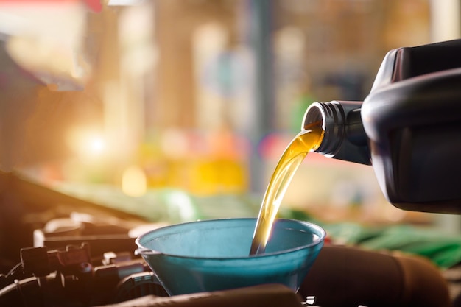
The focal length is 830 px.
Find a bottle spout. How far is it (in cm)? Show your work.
Pixel: (339, 130)
Edge pixels: (314, 102), (370, 164)
Size in the image = √((370 − 314)² + (164 − 102)²) = 84 px
True size ≈ 6.2 cm
Distance from the camera = focal length × true size ÷ size in the image = 830 × 6.2 ÷ 84 = 61.3 cm
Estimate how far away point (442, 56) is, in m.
0.595
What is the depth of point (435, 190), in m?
0.580
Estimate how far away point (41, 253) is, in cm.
63.9
